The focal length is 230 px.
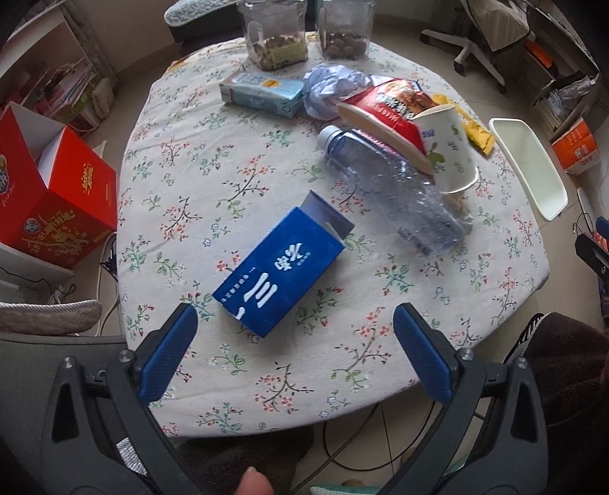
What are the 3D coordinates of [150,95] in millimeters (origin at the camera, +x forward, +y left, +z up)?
(343, 291, 292)

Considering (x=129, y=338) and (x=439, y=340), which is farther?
(x=129, y=338)

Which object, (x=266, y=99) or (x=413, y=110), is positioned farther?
(x=266, y=99)

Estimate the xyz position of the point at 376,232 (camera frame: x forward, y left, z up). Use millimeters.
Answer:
(233, -85, 8)

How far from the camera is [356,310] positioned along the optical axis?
21.0cm

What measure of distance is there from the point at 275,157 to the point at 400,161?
0.143 m

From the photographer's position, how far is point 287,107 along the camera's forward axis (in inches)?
10.44

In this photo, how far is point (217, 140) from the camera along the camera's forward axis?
11.05 inches

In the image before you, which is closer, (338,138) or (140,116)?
(338,138)

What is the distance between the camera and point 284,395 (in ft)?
0.613

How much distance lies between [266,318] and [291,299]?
25 millimetres

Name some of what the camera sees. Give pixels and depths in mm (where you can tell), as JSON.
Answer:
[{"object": "crushed clear bottle", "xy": [392, 190]}, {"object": "flowered tablecloth", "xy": [212, 183], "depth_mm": 261}, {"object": "red box", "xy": [53, 190]}, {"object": "light blue carton", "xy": [262, 93], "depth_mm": 262}, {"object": "tipped paper cup", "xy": [448, 149], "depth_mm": 172}, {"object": "red snack bag", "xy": [396, 106], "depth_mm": 211}]

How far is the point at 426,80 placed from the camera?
0.315 m

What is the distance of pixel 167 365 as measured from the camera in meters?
0.076

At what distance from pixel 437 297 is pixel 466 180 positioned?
124 mm

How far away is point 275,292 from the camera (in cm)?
18.0

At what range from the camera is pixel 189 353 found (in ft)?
0.661

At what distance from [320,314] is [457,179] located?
0.613 feet
